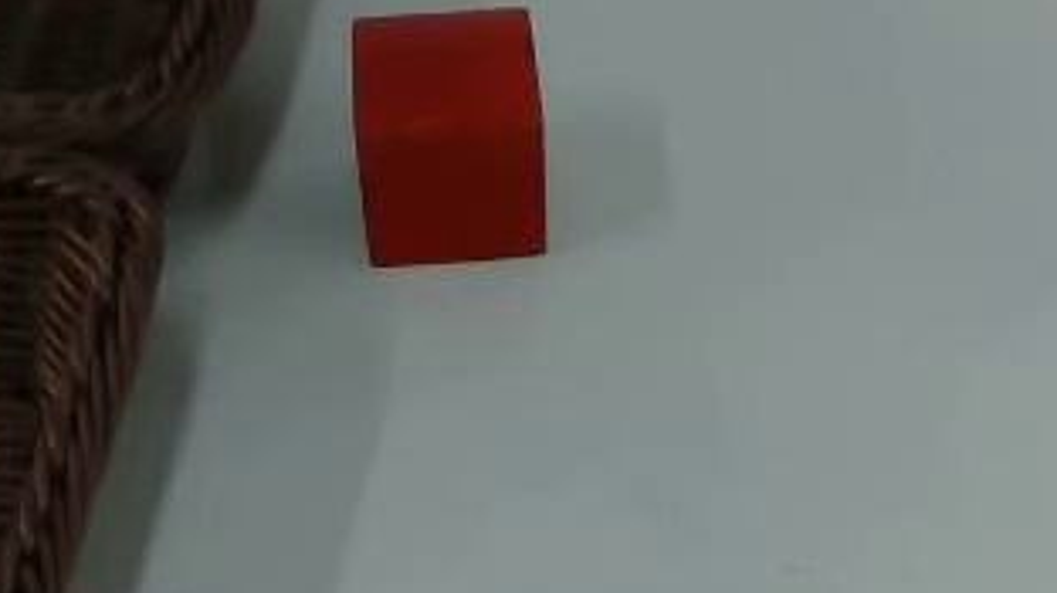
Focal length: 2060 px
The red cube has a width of 1.9 inches.
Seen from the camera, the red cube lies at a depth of 21.2 inches.
